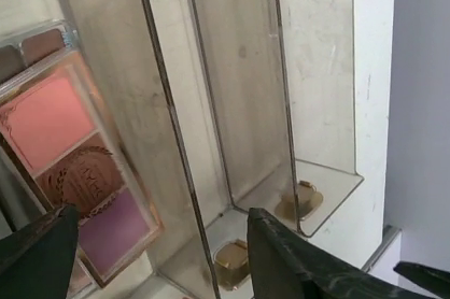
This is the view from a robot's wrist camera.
Operator: Could you tell me whether the palette at <44, 119> would fit into a gap 10 centimeters wide? Write 1 for yes and 0 for no.
Robot: 1
Operator: The palette at <44, 119> is how far from the camera? Reply in plain English.
Robot: Maybe 16.0 centimeters.
